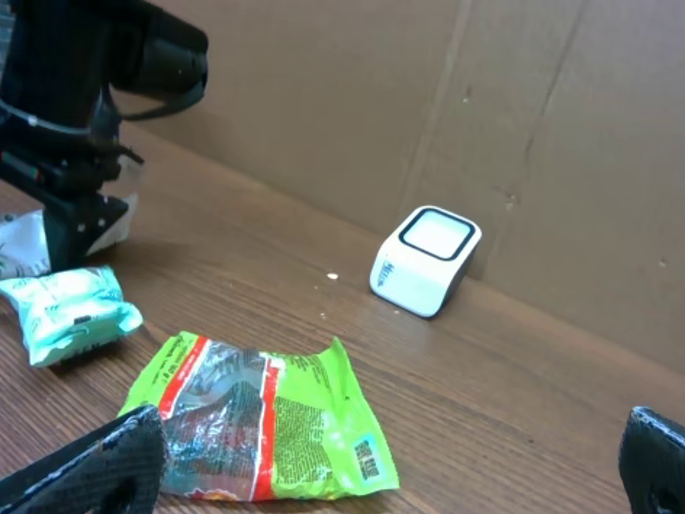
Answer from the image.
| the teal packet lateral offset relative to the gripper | 21.0 cm left |
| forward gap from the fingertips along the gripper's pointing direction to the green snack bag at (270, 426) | 14.9 cm |
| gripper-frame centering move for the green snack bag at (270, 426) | 7.5 cm left, 14.3 cm down |
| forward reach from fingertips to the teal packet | 19.5 cm |
